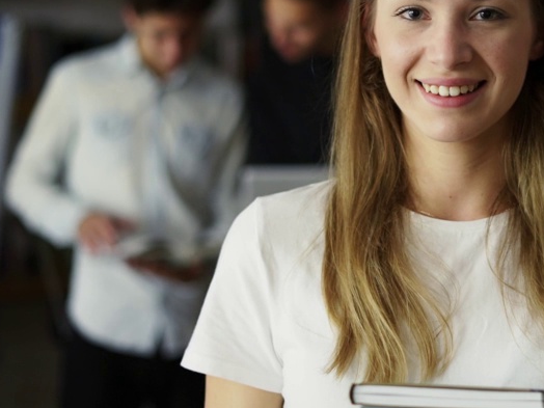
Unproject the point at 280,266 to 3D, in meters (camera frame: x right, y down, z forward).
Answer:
(0.01, 0.07, 1.50)

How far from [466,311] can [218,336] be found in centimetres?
27

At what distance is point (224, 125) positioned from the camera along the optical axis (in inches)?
135

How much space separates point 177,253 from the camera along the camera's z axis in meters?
3.08

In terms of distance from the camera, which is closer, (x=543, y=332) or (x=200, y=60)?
(x=543, y=332)

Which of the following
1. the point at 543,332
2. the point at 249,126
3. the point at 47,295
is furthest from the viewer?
the point at 47,295

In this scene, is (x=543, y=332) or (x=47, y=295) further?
(x=47, y=295)

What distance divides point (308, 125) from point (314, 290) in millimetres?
1570

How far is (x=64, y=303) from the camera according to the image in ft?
13.1

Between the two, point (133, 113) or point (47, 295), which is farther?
point (47, 295)

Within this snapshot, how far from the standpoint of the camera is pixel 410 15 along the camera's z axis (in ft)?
4.72

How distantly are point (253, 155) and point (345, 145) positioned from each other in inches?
60.0

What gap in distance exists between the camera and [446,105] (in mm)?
1424

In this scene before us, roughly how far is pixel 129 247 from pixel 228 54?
2.31m

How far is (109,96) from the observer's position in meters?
3.35

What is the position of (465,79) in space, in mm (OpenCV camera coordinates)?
(199, -128, 1417)

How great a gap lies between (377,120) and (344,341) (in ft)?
0.91

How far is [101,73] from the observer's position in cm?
339

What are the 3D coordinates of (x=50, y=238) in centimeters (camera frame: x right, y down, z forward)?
(-53, 8, 338)

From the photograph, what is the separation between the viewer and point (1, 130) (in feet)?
13.0

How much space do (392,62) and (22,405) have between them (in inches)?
175

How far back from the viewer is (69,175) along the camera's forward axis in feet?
11.2

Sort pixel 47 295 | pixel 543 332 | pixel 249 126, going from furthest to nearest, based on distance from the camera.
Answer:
pixel 47 295 → pixel 249 126 → pixel 543 332
